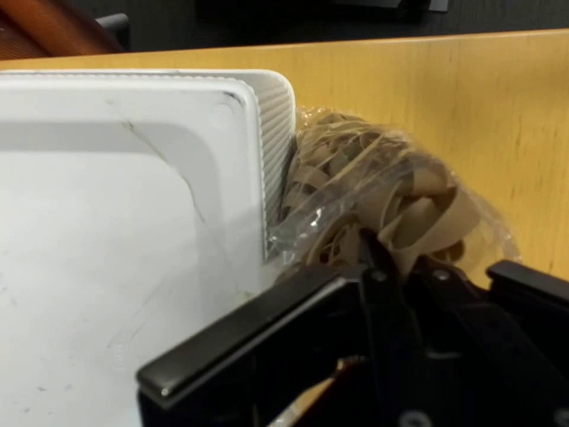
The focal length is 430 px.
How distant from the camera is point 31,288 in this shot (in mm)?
295

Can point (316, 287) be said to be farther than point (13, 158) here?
No

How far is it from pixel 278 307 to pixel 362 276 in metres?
0.03

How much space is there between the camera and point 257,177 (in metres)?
0.26

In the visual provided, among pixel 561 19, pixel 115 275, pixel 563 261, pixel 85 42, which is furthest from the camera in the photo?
pixel 561 19

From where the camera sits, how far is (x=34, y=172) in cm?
27.6

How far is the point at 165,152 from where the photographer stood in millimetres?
261

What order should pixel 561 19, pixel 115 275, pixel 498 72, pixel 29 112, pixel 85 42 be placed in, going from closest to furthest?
pixel 29 112 < pixel 115 275 < pixel 498 72 < pixel 85 42 < pixel 561 19

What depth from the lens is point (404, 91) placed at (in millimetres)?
387

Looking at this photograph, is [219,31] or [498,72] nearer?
[498,72]

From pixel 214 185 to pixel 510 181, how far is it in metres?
0.28

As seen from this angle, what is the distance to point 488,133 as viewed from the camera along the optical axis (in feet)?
1.26

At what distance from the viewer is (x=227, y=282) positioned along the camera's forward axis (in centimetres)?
27.8

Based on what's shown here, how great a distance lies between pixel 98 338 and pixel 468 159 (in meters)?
0.34

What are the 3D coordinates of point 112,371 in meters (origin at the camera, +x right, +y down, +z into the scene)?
(-0.117, 0.109, 0.307)

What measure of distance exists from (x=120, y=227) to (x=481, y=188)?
312mm

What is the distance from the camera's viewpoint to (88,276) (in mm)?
289

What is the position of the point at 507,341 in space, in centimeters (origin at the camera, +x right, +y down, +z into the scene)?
(4.7, 2.7, 8.8)

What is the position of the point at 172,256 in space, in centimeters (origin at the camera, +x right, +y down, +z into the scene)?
(-7.0, 2.7, 27.9)

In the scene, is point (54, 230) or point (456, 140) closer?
point (54, 230)

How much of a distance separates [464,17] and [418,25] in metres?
0.11

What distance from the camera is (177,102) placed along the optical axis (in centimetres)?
25.1
